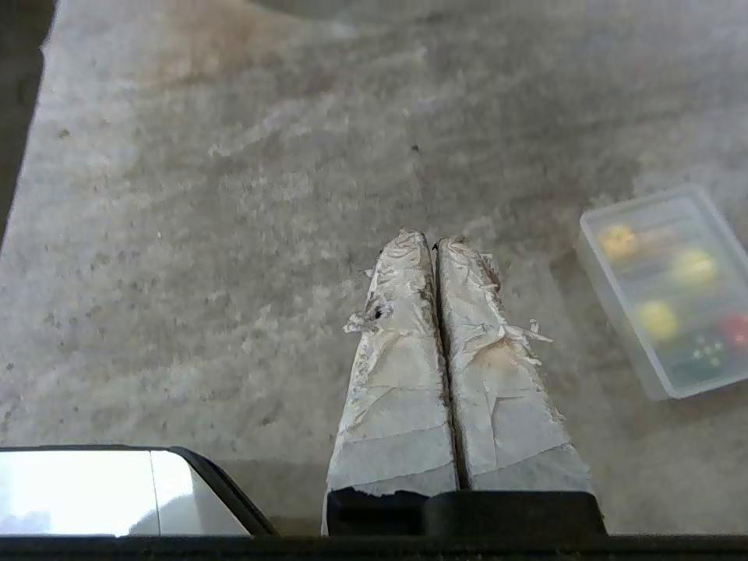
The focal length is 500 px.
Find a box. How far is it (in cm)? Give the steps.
Position in the image: (707, 329)
Opposite edges: (641, 198), (734, 382)
Apparent span = √((734 - 641)² + (382 - 198)²) = 206 px
True span ≈ 26.7 cm
Distance = focal length × true span / apparent span = 500 × 26.7 / 206 = 64.8 cm
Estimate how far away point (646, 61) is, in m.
0.897
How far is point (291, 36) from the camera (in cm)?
100.1
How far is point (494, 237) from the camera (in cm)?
76.9
